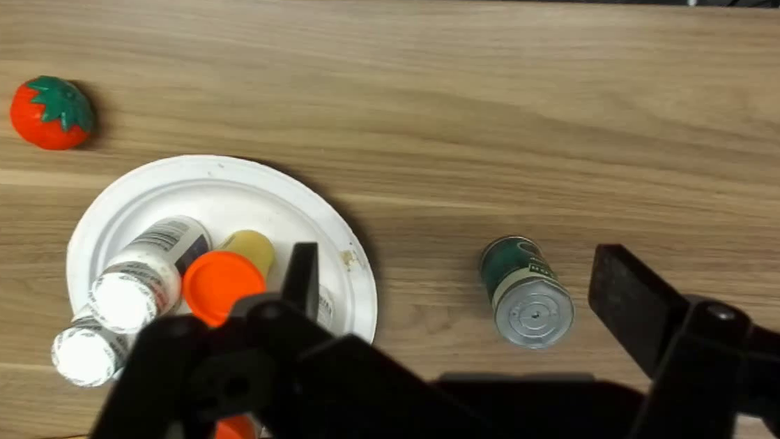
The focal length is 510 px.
I'd like the distance from the camera to the slim white bottle at column 136, row 287.
11.2 in
Looking at this photo, what's the depth of the small green-labelled tin can at column 530, row 300?
11.4 in
How wide is the slim white bottle at column 136, row 287 from the gripper's point of view?
1.8 in
What length does the slim white bottle at column 136, row 287 have?
3.4 in
Sanity check: how long is the small green-labelled tin can at column 530, row 300 really?
2.9 in
What width must the gripper clear to close on the small green-labelled tin can at column 530, row 300?
1.6 in
depth of the white plate at column 223, row 190
13.7 in
